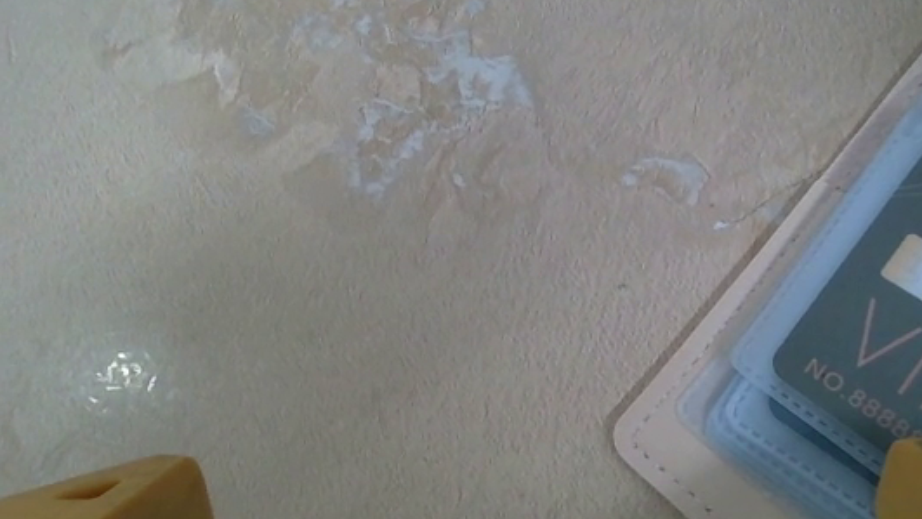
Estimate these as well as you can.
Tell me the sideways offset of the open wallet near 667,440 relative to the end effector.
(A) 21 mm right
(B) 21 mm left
A
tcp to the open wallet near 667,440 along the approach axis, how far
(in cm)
1.5 cm
